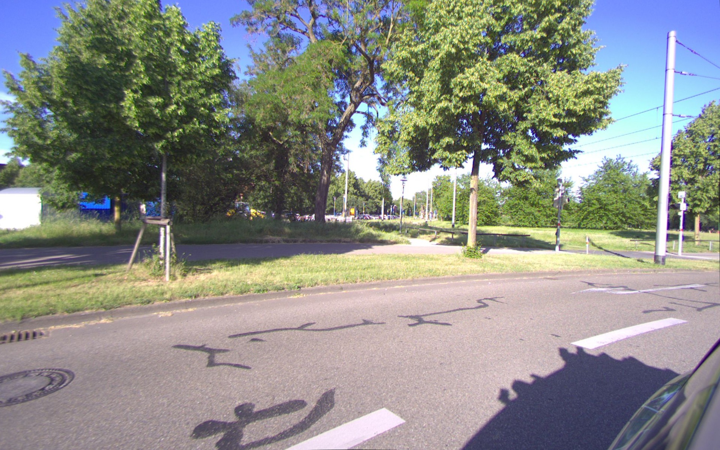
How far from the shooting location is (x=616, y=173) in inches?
1915

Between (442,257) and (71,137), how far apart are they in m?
13.5

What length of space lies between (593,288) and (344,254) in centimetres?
721

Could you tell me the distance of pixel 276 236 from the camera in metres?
16.5

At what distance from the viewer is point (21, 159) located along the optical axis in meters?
13.0

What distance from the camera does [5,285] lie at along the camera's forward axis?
635 cm

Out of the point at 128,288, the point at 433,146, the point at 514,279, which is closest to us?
the point at 128,288

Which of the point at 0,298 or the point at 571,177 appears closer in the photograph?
the point at 0,298

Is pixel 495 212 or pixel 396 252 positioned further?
pixel 495 212

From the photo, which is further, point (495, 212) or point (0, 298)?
point (495, 212)

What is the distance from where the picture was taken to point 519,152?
503 inches

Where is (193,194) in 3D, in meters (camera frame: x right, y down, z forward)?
(-9.37, -1.48, 21.59)

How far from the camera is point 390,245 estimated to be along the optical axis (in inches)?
663

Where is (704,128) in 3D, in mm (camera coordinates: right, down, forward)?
(23552, -5974, 25137)

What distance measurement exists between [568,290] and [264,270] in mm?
7102

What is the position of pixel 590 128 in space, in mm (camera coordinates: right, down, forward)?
(7511, -2841, 11906)

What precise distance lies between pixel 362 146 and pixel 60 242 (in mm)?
13898

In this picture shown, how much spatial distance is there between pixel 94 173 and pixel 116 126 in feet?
32.0

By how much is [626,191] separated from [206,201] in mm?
51157

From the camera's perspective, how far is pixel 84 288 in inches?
249

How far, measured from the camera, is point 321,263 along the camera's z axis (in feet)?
35.6

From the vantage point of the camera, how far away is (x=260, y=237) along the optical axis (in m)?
16.1

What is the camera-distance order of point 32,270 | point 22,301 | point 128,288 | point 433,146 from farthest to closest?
point 433,146 > point 32,270 > point 128,288 > point 22,301
